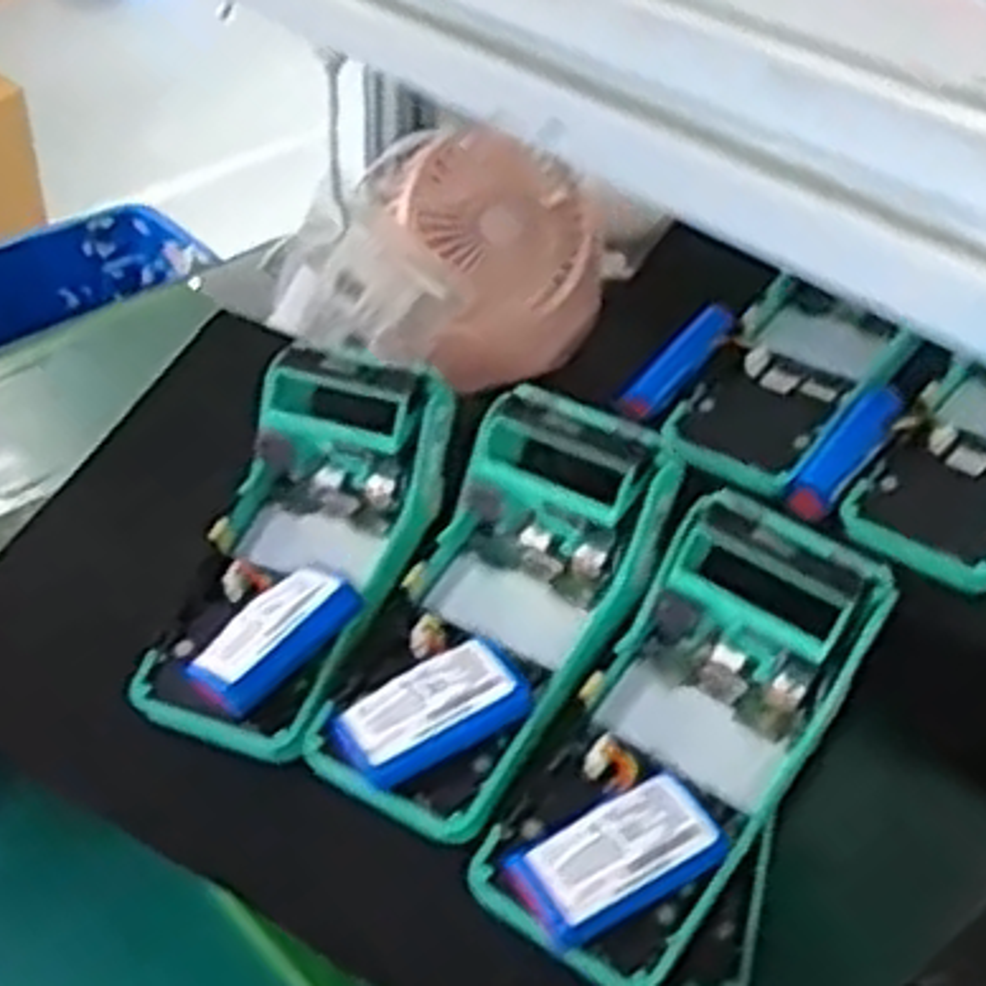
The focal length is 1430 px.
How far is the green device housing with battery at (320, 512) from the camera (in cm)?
58.2
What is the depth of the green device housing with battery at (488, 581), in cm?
54.9
